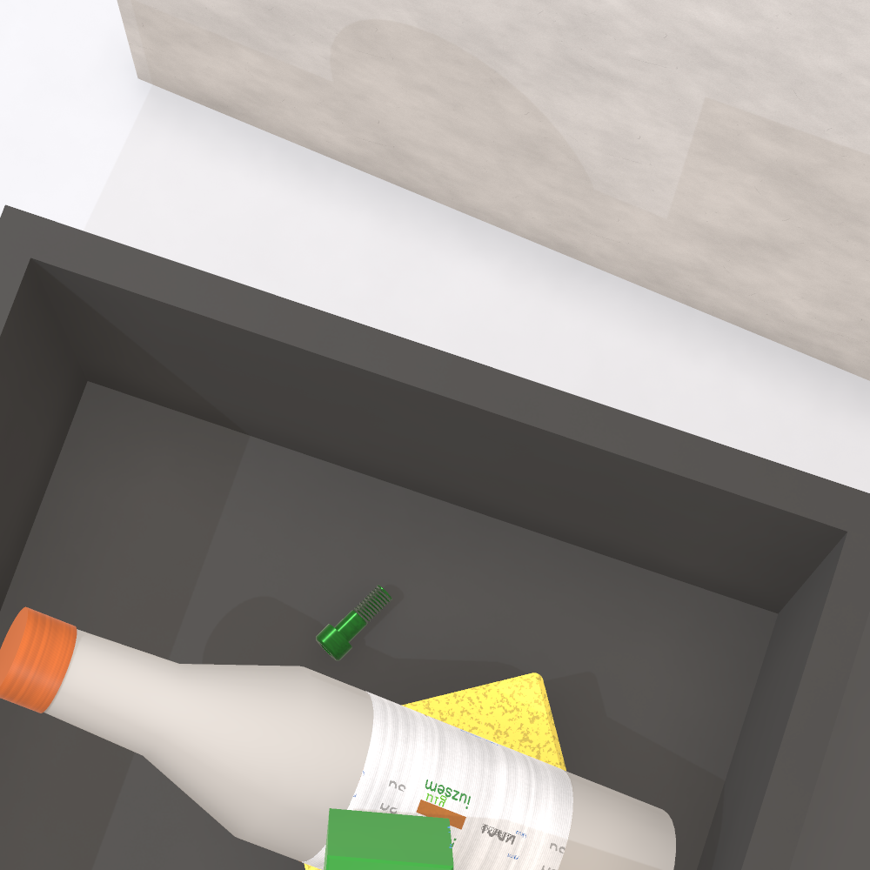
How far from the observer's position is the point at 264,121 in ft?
6.07

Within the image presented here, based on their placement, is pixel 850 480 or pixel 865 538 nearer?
pixel 865 538

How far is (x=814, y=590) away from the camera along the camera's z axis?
36.55 inches

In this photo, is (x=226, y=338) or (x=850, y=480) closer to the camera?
(x=226, y=338)

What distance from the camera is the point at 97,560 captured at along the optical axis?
1.05 m

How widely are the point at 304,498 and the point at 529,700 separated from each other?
119 mm

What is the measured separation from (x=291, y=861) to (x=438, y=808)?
0.409 feet

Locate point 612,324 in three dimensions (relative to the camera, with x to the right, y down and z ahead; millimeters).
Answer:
(116, -72, 1844)

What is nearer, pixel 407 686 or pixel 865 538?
pixel 865 538

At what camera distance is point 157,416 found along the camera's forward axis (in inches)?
41.70

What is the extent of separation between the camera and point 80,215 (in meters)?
1.86

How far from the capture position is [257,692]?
91.0cm

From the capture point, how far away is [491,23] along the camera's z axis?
151.0cm

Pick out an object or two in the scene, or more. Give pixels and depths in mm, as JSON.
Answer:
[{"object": "bolt", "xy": [351, 624], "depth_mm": 1033}]

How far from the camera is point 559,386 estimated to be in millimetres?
1835

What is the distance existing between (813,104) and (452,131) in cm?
33.2

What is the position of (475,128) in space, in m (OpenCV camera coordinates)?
(0.024, -0.183, 1.686)

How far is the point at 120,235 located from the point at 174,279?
96.7 cm
